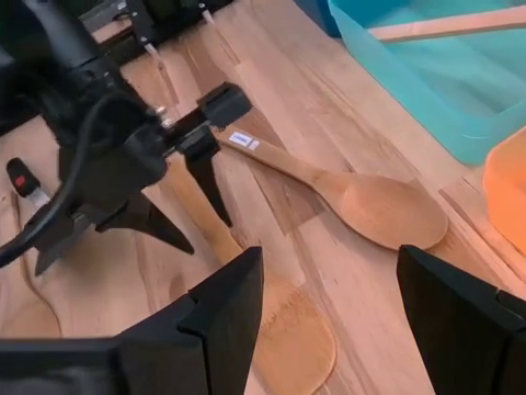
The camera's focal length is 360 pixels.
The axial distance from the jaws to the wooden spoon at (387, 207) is 17.9 cm.
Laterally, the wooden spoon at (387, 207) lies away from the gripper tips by 5.9 cm to the right.
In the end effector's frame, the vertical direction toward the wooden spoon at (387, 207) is down.
